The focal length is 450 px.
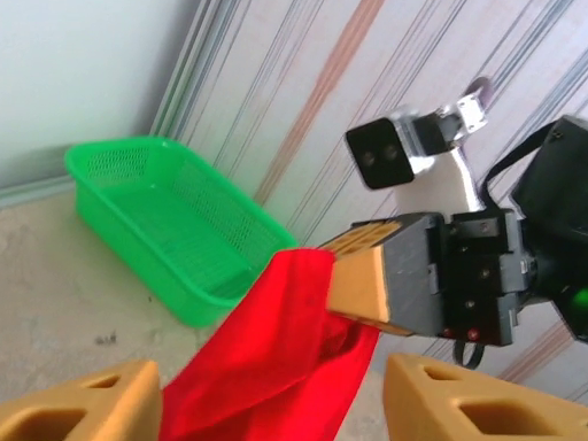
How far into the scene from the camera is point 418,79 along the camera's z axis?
69.3 cm

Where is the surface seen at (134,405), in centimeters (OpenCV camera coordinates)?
(-2.8, 3.3, 7.7)

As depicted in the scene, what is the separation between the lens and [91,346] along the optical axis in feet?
1.779

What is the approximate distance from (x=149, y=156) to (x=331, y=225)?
1.189 feet

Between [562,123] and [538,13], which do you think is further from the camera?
[538,13]

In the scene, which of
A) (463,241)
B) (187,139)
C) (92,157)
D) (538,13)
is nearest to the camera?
(463,241)

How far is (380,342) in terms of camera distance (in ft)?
2.731

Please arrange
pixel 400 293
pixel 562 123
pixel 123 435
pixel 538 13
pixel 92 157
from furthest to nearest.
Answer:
pixel 92 157, pixel 538 13, pixel 562 123, pixel 400 293, pixel 123 435

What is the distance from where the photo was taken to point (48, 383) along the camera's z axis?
1.579 ft

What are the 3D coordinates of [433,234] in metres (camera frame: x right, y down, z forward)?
(0.074, 0.008, 0.243)

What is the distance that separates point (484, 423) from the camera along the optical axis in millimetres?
75

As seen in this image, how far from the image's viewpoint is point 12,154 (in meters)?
0.706

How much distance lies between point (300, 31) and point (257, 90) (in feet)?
0.415

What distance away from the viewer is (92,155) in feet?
2.320

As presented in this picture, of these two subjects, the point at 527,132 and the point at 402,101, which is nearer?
the point at 527,132

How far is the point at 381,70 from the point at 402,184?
19.83 inches

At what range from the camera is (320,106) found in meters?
0.766

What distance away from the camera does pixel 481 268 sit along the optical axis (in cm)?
23.1

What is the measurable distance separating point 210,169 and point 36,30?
1.166ft

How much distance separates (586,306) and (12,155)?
79.0 centimetres

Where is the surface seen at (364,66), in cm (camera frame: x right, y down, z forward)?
(11.2, -24.7, 71.9)

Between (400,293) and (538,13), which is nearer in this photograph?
(400,293)

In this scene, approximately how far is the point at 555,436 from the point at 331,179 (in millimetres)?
740
